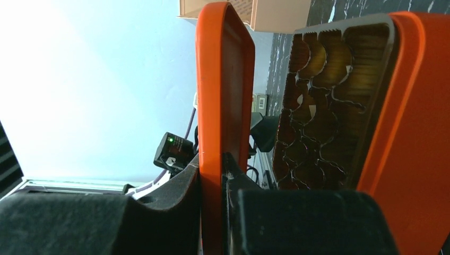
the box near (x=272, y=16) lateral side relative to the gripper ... right
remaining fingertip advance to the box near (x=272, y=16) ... 31 centimetres
